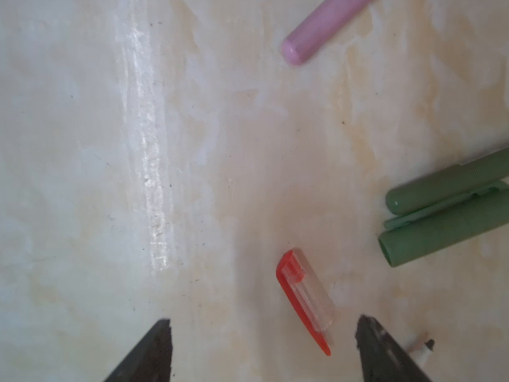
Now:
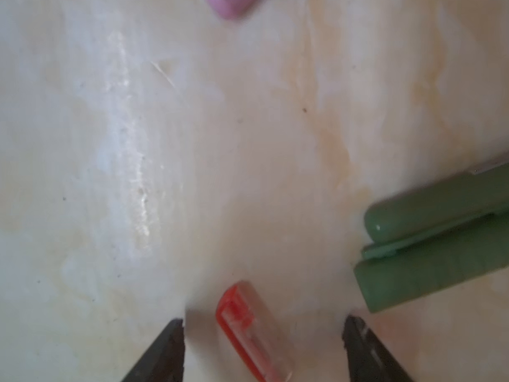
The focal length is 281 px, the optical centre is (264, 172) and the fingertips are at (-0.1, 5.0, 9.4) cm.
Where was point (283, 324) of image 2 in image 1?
[324, 283]
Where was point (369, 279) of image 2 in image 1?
[390, 241]
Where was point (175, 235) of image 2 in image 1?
[247, 212]
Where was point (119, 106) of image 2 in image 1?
[216, 120]
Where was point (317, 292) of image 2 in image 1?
[350, 256]
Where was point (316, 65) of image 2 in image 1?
[351, 92]
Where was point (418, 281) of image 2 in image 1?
[425, 243]
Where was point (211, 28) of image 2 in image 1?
[282, 70]
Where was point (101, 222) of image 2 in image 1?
[195, 203]
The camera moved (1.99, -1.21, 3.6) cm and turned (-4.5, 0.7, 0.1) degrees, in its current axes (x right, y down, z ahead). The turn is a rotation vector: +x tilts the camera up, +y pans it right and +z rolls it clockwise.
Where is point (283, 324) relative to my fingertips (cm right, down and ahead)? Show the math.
Match in image 1: (324, 283)
Lens distortion: small
Without the rotation = (324, 283) rotated by (4.5, -0.7, -0.1) degrees = (319, 258)
Shift in y = 258 - 324 = -66 px
Pixels from centre = 258 - 172 = 86 px
Depth = (focal length · move down - pixels from centre · move ahead) / shift = (281 · (-1.21) - 86 · 3.6) / (-66) = (-340.01 - 309.6) / (-66) = -649.61 / (-66) = 9.8 cm
Right of the camera ≈ 0.7 cm
Down from the camera ≈ 5.0 cm
Offset = (right, down, depth) - fingertips = (0.7, 5.0, 9.8) - (-0.1, 5.0, 9.4) = (0.8, 0.0, 0.4) cm
If I closed now, would that point be between the fingertips? yes
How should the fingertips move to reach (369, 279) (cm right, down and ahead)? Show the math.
Match in image 1: (390, 241)
Lens distortion: small
Without the rotation = (390, 241) rotated by (4.5, -0.7, -0.1) degrees = (384, 217)
Shift in y = 217 - 279 = -62 px
Pixels from centre = 217 - 172 = 45 px
Depth = (focal length · move down - pixels from centre · move ahead) / shift = (281 · (-1.21) - 45 · 3.6) / (-62) = (-340.01 - 162) / (-62) = -502.01 / (-62) = 8.1 cm
Right of the camera ≈ 3.0 cm
Down from the camera ≈ 2.9 cm
Offset = (right, down, depth) - fingertips = (3.0, 2.9, 8.1) - (-0.1, 5.0, 9.4) = (3.1, -2.1, -1.3) cm
If I closed now, would that point be between the fingertips? no
